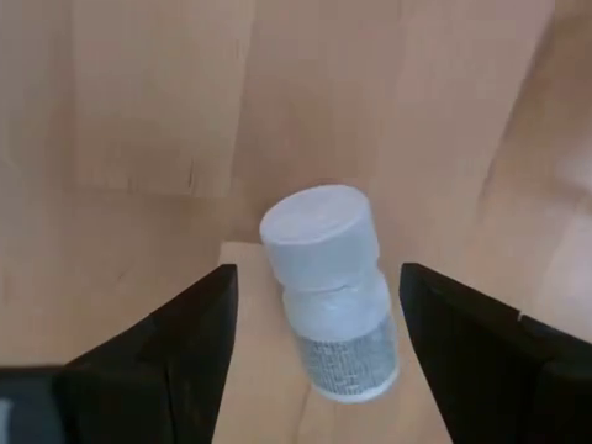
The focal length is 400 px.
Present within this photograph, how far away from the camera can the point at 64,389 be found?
0.04 metres

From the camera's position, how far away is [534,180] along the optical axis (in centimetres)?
15.3

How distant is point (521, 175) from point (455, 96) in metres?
0.04

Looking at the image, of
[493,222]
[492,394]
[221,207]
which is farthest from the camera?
[493,222]

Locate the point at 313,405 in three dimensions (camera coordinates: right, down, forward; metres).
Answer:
(0.008, 0.079, 0.173)

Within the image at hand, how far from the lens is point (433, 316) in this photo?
8.5cm

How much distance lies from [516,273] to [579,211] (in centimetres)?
3.4

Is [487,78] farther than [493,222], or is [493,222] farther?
[493,222]

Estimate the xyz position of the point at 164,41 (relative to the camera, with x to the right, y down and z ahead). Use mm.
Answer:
(-35, -48, 106)

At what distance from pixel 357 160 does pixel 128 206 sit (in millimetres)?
74

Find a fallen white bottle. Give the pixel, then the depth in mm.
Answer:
(329, 300), 114 mm

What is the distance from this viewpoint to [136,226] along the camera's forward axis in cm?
12.3

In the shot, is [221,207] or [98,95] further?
[221,207]

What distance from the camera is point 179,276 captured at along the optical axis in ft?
0.44

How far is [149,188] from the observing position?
120mm

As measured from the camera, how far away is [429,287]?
3.72 inches

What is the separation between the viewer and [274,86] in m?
0.12
